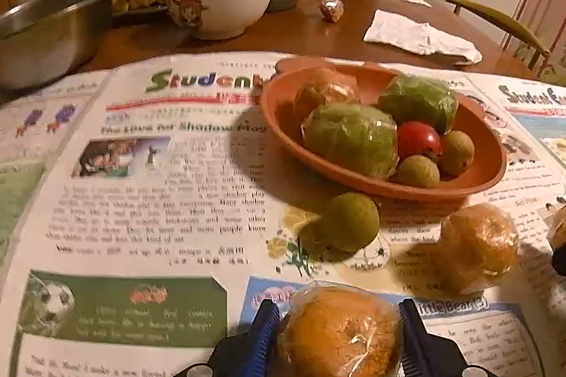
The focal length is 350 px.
Query: Is the pixel column number of the white cloth @ x=390, y=28 lower than that of the image's centre column?
Result: No.
Query: If you were aiming the camera, would you swing it left or right to put the white cloth @ x=390, y=28 dead centre?
Result: Right.
